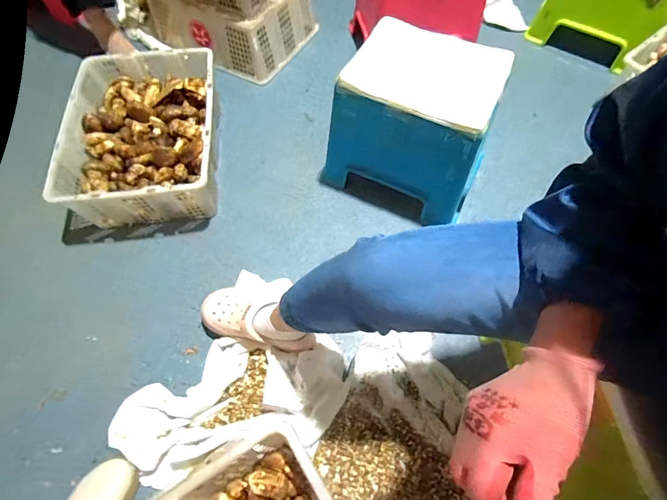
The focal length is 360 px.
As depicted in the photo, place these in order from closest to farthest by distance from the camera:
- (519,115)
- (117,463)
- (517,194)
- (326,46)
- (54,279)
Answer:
(117,463) → (54,279) → (517,194) → (519,115) → (326,46)

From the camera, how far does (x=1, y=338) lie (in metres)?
0.78

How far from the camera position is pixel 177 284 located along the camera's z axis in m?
0.84

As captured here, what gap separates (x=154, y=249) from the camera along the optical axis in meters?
0.88

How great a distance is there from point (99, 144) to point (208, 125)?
0.27 metres

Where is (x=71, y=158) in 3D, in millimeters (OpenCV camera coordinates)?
(-611, -212, 837)

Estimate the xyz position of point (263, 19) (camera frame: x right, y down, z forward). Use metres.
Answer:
(-0.201, -0.657, 1.027)

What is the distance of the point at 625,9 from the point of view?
1023 millimetres

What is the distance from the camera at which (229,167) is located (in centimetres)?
98.2

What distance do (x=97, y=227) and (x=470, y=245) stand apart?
902 mm

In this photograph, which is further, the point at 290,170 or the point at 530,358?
the point at 290,170

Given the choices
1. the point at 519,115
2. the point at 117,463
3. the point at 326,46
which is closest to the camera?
the point at 117,463

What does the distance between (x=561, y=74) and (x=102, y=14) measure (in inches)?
55.09

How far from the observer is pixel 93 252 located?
0.87 meters

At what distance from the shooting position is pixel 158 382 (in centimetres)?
74.0

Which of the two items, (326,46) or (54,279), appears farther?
(326,46)

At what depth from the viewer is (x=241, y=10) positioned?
994 millimetres

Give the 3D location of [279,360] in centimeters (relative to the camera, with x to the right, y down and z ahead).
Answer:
(-11.0, 22.5, 73.5)

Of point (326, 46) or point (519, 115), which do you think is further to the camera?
point (326, 46)

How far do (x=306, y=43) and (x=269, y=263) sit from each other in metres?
0.79

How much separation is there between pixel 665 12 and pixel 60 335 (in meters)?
1.75

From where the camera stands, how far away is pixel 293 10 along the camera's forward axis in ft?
3.63

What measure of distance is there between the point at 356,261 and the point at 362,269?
1.3 cm
